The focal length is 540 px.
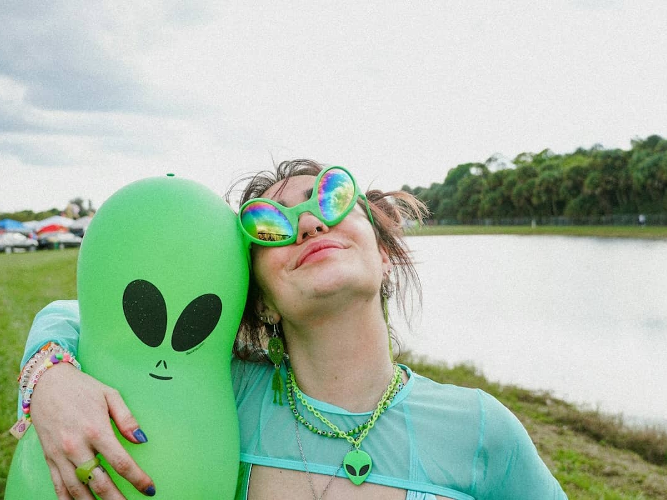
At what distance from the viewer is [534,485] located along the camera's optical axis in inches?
65.2

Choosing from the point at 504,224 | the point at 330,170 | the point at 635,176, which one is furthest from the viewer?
the point at 504,224

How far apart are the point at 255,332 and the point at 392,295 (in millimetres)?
707

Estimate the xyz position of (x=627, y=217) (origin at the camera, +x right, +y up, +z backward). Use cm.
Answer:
(2522, 276, -4665)

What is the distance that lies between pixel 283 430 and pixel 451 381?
492 cm

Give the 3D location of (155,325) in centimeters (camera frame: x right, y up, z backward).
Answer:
(-51, -22, -153)

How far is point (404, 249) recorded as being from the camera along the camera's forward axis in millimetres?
2430

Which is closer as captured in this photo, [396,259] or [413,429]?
[413,429]

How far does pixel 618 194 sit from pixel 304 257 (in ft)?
174

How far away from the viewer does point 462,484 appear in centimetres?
160

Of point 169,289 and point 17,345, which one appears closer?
point 169,289

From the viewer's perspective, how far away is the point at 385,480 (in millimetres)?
1573

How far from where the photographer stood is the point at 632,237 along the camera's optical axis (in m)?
35.5

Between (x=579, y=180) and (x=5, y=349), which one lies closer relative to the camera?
(x=5, y=349)

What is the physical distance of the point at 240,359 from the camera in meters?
2.11

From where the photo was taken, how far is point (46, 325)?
1725 mm

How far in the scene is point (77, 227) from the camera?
156 ft

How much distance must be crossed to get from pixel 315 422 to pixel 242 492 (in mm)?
312

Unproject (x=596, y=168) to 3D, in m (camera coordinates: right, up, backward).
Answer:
(24.19, 7.52, -50.09)

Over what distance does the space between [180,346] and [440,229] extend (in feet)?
246

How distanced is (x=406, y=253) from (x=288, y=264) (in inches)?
31.7

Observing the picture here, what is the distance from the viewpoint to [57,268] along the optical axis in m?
17.2

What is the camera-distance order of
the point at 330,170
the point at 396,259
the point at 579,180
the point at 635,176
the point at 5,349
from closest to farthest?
1. the point at 330,170
2. the point at 396,259
3. the point at 5,349
4. the point at 635,176
5. the point at 579,180
